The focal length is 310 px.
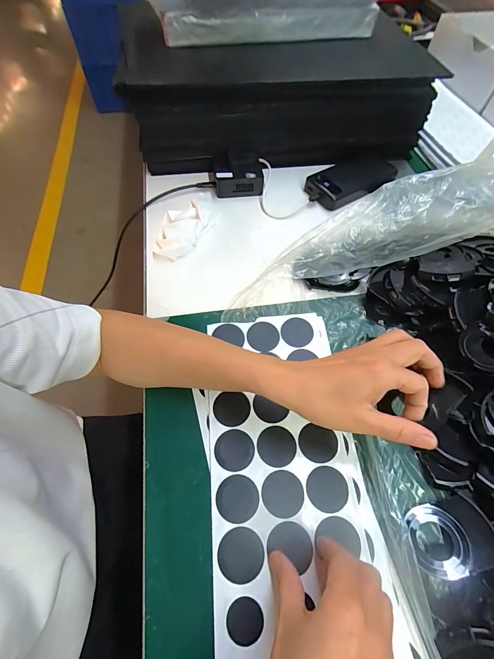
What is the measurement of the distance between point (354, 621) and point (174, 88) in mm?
596

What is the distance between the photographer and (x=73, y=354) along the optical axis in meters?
0.284

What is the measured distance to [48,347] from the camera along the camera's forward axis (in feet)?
0.858

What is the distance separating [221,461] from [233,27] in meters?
0.640

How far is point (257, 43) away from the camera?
1.711 ft

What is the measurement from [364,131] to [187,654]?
0.697m

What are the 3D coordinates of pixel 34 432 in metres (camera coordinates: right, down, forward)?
(-0.204, 0.099, 0.297)

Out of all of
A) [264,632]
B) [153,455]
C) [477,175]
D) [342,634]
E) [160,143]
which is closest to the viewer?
[342,634]

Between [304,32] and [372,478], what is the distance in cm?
68.0

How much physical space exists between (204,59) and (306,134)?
204mm

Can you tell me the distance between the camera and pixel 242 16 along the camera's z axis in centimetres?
47.6

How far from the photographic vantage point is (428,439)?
240mm

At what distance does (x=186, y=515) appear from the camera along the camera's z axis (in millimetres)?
288

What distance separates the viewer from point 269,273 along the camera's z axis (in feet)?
1.213

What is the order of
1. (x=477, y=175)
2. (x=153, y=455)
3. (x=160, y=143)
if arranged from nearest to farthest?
(x=153, y=455) → (x=477, y=175) → (x=160, y=143)

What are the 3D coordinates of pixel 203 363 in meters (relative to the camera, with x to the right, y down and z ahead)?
(-0.041, 0.032, 0.287)

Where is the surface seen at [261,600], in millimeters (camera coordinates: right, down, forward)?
(12, 223, 256)

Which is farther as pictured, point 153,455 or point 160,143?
point 160,143

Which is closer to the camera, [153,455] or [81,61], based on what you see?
[153,455]

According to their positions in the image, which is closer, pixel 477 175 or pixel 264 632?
pixel 264 632

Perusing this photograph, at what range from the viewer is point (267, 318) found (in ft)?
1.282

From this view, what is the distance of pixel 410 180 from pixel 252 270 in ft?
0.740

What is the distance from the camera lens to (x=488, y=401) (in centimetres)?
30.6
